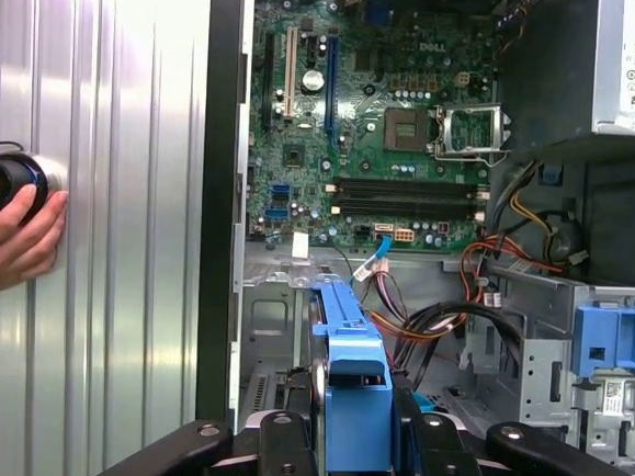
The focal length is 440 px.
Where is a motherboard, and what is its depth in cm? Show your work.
Location: (351, 93)
Edges: (363, 246), (377, 18)
Apparent span = √((377 - 363)² + (246 - 18)²) = 228 px
Actual span ≈ 22.5 cm
Depth = focal length · actual span / apparent span = 440 · 22.5 / 228 = 43.4 cm
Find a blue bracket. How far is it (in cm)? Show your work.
Location: (358, 388)
Edges: (328, 379), (389, 373)
Apparent span = √((389 - 328)² + (379 - 373)²) = 61 px
Actual span ≈ 2.0 cm
Depth = focal length · actual span / apparent span = 440 · 2.0 / 61 = 14.4 cm
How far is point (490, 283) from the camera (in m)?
0.41
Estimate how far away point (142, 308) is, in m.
0.45
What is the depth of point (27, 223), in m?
0.41
